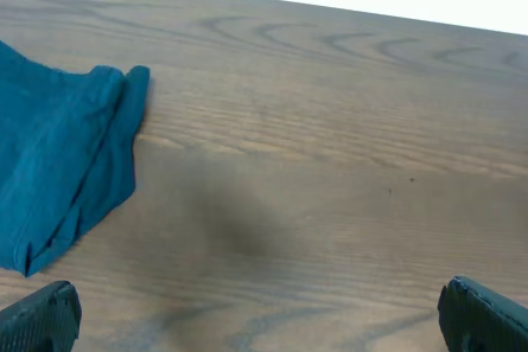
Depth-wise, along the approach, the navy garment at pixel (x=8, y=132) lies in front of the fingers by 0.317 meters.
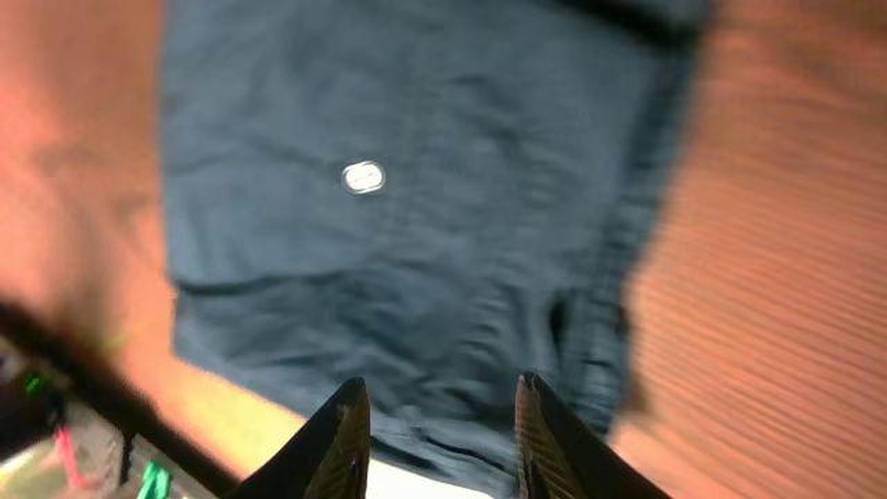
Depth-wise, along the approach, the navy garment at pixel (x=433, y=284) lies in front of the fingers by 0.144 meters.
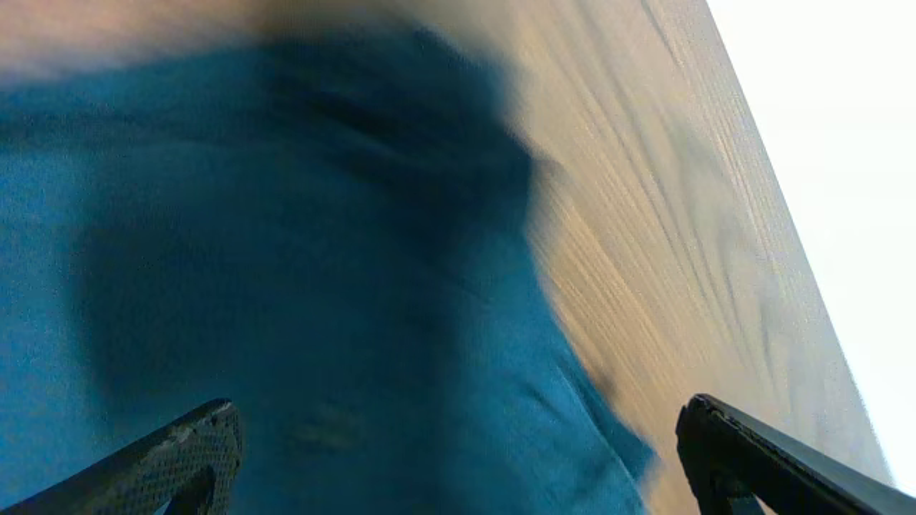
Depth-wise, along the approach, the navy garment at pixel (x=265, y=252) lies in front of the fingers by 0.094 meters.
